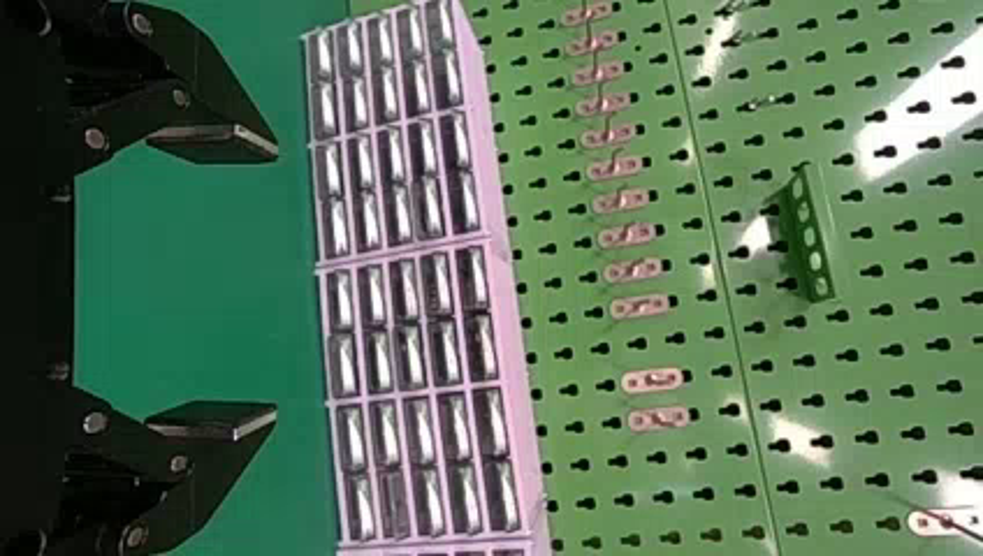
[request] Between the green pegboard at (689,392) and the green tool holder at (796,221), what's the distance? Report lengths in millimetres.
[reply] 256 mm
